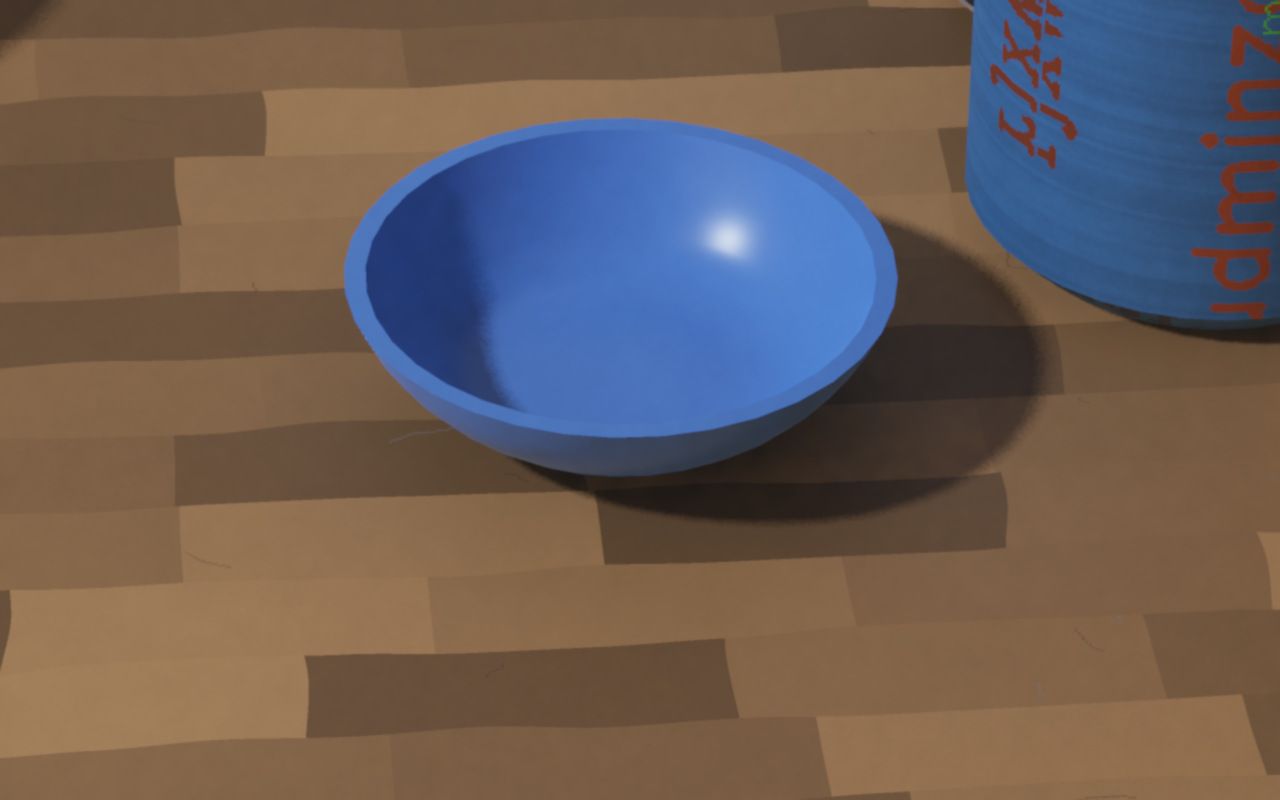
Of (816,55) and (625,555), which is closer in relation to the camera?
(625,555)

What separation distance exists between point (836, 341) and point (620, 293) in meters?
0.039

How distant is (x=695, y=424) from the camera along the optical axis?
0.813 m

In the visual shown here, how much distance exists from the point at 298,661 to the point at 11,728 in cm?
4.0

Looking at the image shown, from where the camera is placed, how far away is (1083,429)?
0.848m

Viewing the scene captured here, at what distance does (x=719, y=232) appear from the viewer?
869 mm

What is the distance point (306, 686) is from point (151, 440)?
6.0 centimetres

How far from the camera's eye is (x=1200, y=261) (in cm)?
85.4

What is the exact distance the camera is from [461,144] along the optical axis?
90.5cm

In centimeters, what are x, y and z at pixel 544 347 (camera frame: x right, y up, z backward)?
(-1.4, 0.8, -85.6)

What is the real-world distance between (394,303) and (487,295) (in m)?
0.020

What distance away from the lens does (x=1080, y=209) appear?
2.810ft

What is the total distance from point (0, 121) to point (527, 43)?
8.3 cm

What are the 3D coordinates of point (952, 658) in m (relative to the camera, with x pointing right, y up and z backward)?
(0.042, -0.035, -0.806)

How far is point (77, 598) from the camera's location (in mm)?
815

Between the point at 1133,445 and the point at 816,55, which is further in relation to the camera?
the point at 816,55

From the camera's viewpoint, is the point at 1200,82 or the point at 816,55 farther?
the point at 816,55

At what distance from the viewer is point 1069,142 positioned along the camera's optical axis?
85.1cm

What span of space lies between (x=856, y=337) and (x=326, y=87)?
0.124m

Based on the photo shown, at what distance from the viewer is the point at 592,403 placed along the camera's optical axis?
33.28 inches

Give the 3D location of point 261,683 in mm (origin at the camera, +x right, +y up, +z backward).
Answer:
(-51, -38, -801)
